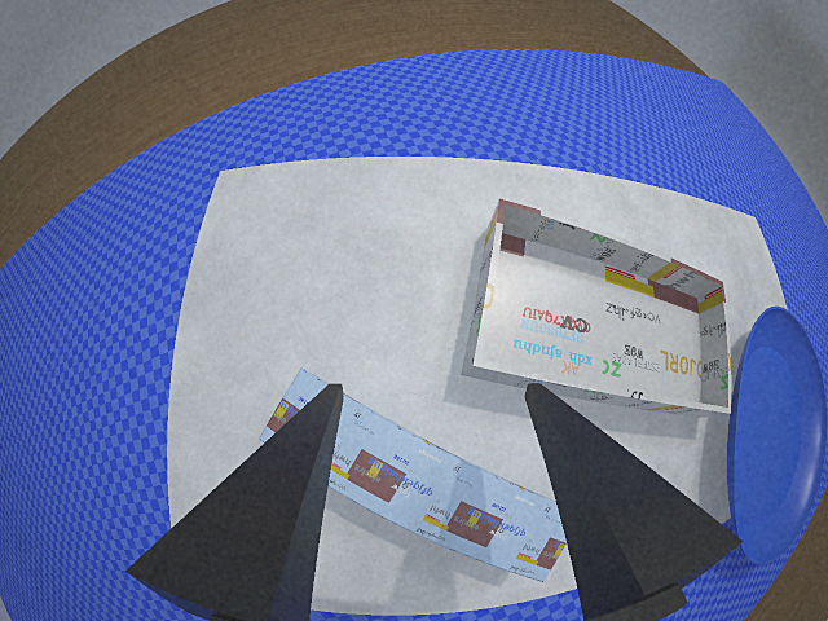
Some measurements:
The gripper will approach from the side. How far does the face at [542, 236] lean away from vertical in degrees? approximately 1 deg
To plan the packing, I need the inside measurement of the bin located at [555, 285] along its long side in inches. approximately 7.7 inches
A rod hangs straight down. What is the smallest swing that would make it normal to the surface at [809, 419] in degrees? approximately 36 deg
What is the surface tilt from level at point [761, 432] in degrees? approximately 0 deg
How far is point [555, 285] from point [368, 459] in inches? approximately 6.3 inches
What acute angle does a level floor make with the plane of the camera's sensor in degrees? approximately 19 deg
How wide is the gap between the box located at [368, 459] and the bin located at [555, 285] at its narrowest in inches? approximately 1.7 inches
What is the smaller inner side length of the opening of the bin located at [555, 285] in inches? approximately 3.8 inches
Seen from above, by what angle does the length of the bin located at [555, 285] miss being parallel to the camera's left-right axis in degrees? approximately 13 deg
